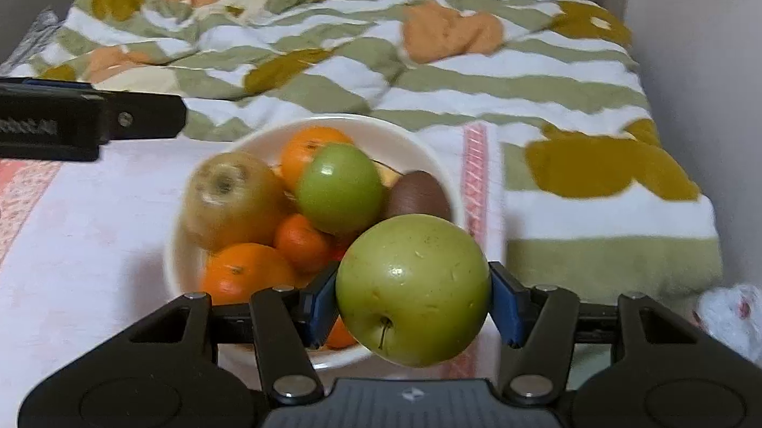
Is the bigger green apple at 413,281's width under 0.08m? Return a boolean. true
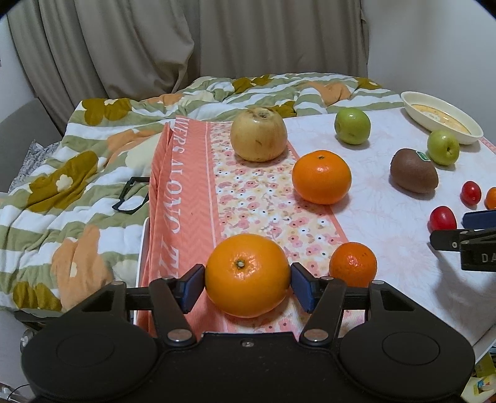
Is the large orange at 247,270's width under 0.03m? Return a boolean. false
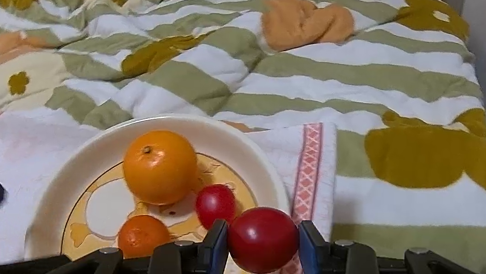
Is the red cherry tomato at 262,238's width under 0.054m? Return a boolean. true
